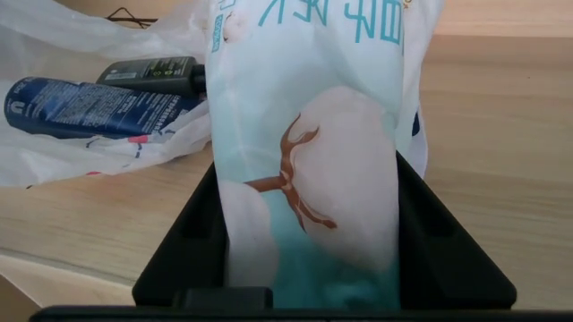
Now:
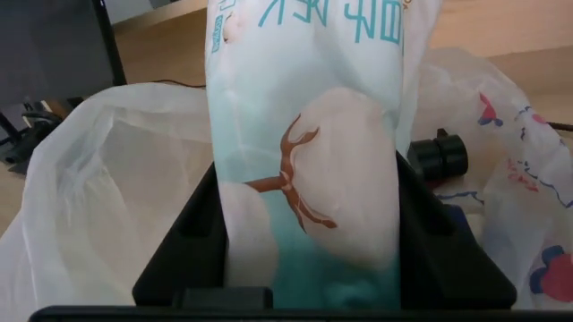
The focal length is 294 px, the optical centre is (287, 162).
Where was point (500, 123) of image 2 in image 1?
hidden
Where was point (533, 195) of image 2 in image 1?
hidden
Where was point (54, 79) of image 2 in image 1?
out of view
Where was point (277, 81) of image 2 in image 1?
moved
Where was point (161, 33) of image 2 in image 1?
out of view
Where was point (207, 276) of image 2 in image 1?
on the gripper
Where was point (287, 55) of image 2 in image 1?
moved
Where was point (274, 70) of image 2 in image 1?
moved
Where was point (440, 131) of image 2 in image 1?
hidden
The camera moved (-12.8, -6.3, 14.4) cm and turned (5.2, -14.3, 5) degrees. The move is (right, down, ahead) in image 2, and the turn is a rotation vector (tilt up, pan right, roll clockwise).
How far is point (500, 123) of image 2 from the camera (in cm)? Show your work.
Same point in image 1: hidden, so can't triangulate
Estimated depth ≈ 20.9 cm
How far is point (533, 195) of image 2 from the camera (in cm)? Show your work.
Same point in image 1: hidden, so can't triangulate
Estimated depth ≈ 16.4 cm
